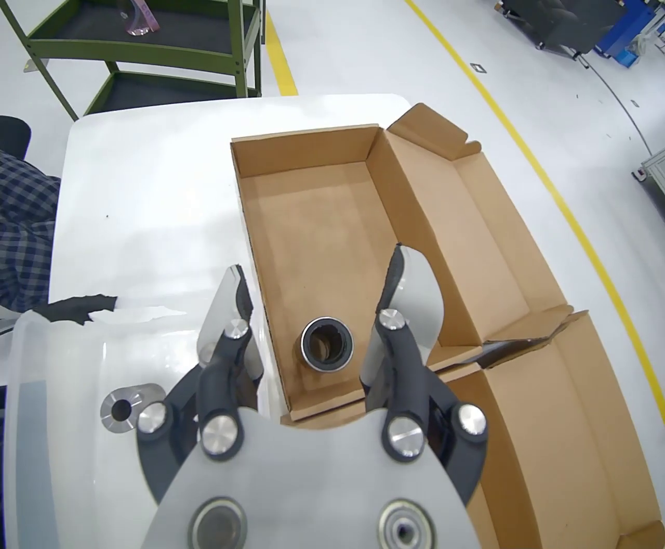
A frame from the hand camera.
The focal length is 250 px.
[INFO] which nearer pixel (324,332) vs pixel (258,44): pixel (324,332)
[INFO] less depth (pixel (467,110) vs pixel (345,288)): pixel (345,288)
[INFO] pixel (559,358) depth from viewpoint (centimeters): 33.2
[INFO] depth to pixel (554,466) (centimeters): 24.1
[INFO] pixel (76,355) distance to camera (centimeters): 25.1
